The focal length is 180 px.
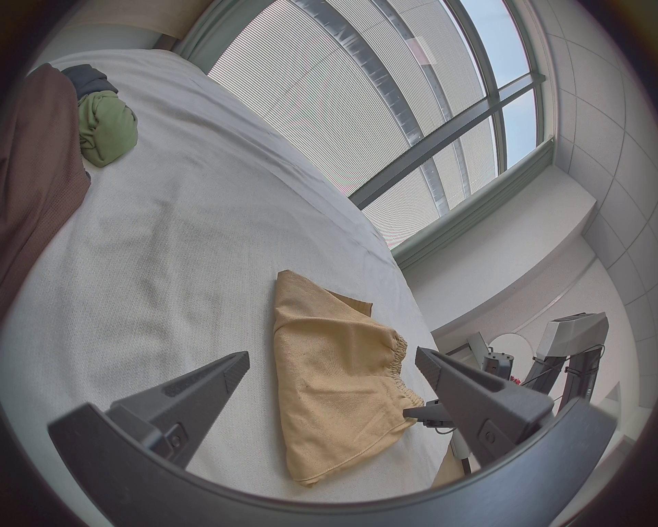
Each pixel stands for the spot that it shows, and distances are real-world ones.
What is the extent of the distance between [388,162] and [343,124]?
479 millimetres

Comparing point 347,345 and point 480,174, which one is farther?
point 480,174

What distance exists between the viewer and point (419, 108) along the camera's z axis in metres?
0.935

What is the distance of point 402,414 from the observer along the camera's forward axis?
174 mm

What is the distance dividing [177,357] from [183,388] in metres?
0.095

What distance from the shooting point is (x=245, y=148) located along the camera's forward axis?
375mm

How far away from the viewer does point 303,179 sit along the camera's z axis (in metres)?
0.609

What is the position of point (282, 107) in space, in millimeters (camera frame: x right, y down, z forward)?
(-278, -928, 828)

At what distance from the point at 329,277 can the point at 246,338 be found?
8.53 inches

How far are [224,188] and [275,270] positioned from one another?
15.8 cm

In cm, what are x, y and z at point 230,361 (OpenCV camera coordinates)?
(-4.7, 4.7, 7.2)

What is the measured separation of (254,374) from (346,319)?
133 millimetres

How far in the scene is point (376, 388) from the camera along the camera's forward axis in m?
0.186

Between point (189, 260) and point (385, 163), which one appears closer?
point (189, 260)

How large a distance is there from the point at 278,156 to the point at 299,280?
0.506 m

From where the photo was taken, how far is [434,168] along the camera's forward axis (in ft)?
4.079

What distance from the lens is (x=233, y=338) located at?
149mm

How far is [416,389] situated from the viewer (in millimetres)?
365

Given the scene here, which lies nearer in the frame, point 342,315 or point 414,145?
point 342,315

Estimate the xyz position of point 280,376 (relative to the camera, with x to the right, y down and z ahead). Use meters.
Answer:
(-0.044, 0.103, 0.144)

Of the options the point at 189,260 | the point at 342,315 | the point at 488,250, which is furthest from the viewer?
the point at 488,250

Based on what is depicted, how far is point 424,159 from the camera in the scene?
3.750ft

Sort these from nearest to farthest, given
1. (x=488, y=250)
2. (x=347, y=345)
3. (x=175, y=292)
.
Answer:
1. (x=175, y=292)
2. (x=347, y=345)
3. (x=488, y=250)
